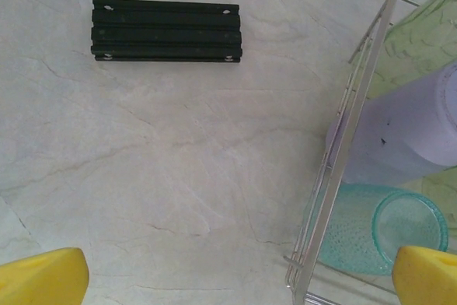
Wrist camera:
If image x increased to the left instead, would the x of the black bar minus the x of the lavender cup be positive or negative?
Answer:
positive
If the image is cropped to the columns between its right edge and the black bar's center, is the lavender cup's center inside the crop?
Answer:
yes
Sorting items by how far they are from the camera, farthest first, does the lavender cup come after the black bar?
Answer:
yes
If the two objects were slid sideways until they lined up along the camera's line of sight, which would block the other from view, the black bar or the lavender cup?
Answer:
the lavender cup
